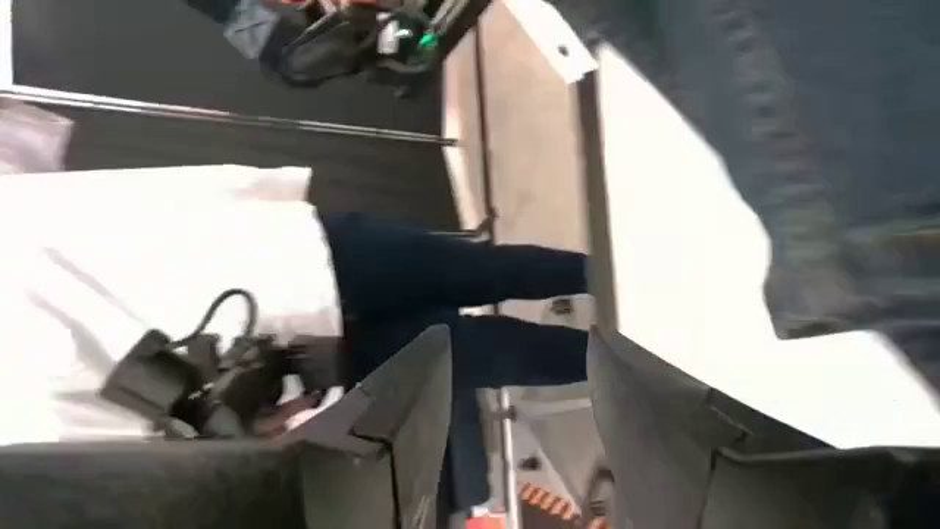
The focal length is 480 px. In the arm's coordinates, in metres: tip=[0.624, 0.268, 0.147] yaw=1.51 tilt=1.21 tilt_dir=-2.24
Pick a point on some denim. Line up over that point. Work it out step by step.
Denim: at (798, 78)
Going straight down, the gripper lands at: (832, 353)
Gap right in the picture: about 0.019 m (measured in the arm's xy plane; from this camera angle, the point appears left of the landing spot)
Gap up in the picture: about 0.082 m
Picture right, in the arm's axes = (cos(yaw), sin(yaw)) = (cos(1.51), sin(1.51)) = (0.061, 0.998)
Picture up, in the arm's axes = (-sin(yaw), cos(yaw)) = (-0.998, 0.061)
Move = gap right * picture right + gap up * picture up = 0.019 * (0.061, 0.998) + 0.082 * (-0.998, 0.061) = (-0.081, 0.024) m
Target = tip + move = (0.624, 0.268) + (-0.081, 0.024) = (0.543, 0.292) m
Length of the move = sqrt((-0.081)^2 + 0.024^2) = 0.084 m
Lined up before the move (within 0.02 m)? 0.084 >= 0.02, so no
